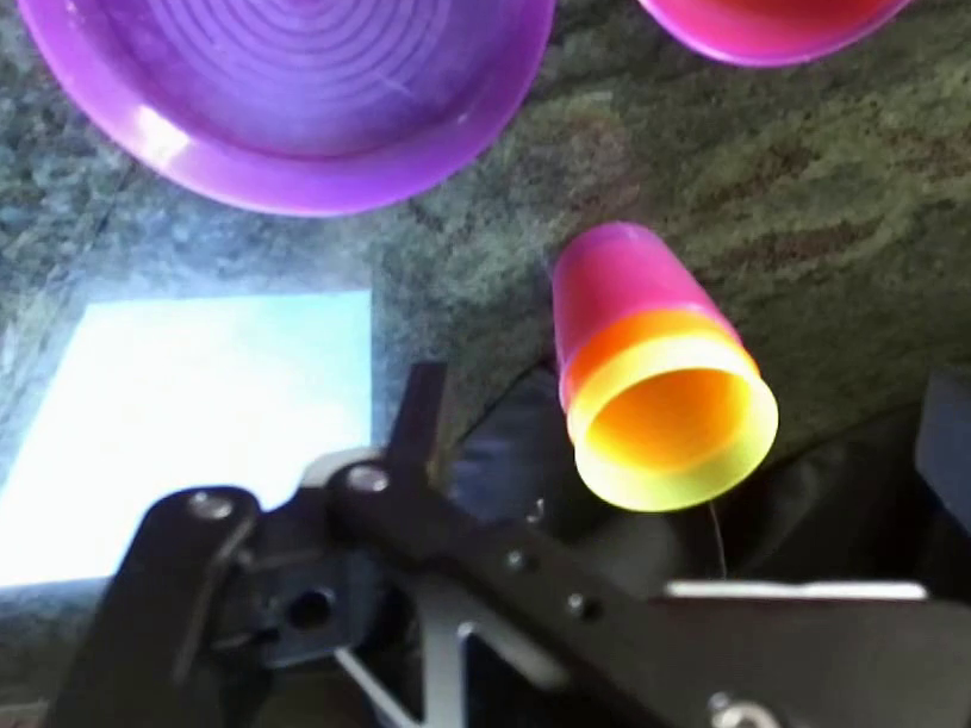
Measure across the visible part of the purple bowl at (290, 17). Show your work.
Physical span ≈ 18.1 cm
Opposite edges: (36, 42), (546, 42)
Span in pixels = 546 - 36 = 510 px
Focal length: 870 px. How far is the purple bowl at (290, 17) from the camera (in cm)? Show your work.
Distance from the camera = focal length * physical span / span in pixels = 870 * 18.1 / 510 = 30.9 cm
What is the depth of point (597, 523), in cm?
51.9
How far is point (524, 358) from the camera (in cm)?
45.0
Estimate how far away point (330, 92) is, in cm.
34.9
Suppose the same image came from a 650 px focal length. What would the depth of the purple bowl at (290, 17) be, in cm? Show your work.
Distance from the camera = focal length * physical span / span in pixels = 650 * 18.1 / 510 = 23.1 cm
